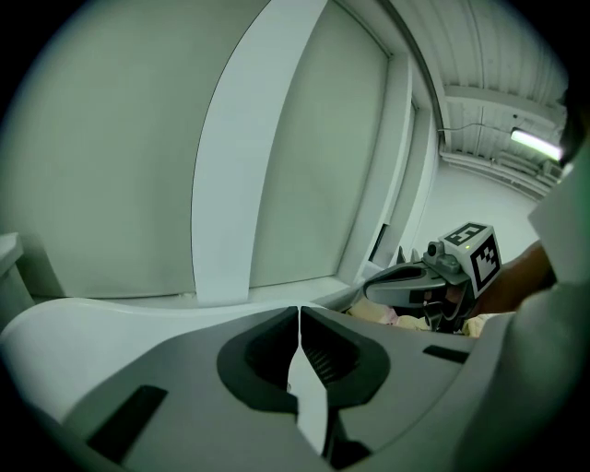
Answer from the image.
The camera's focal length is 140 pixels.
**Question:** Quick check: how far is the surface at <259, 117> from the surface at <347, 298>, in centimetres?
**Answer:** 131.7 cm

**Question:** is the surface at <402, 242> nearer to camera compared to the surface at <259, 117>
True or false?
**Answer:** False

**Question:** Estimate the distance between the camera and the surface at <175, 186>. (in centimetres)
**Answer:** 40.2 cm

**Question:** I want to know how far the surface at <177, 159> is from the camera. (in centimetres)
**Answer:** 36.7 cm

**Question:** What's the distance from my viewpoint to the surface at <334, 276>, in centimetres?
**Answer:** 120.9 cm

